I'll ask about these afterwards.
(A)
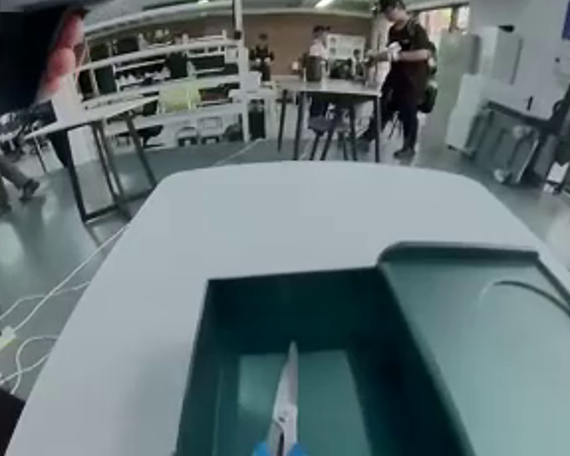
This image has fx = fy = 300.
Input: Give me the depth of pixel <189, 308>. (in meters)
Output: 0.27 meters
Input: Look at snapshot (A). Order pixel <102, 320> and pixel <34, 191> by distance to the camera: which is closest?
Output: pixel <102, 320>
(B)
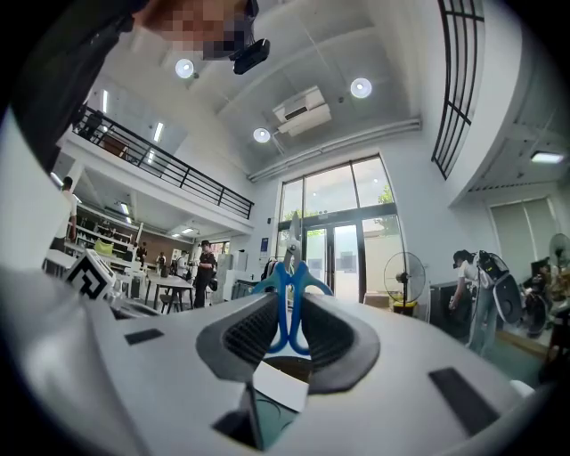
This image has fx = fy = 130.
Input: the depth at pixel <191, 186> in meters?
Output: 3.34 meters
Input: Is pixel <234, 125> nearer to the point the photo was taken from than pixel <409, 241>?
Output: nope
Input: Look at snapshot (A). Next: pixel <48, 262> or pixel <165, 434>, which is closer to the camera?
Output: pixel <165, 434>
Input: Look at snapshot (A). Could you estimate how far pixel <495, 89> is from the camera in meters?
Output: 3.47 meters
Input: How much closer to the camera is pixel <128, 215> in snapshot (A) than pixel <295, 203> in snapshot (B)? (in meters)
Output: 2.56 meters
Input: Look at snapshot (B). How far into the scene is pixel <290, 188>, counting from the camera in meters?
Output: 5.05 meters
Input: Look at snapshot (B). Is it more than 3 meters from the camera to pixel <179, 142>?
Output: yep
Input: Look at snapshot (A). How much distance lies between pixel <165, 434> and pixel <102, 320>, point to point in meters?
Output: 0.15 meters
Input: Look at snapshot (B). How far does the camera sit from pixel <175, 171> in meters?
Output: 2.98 meters
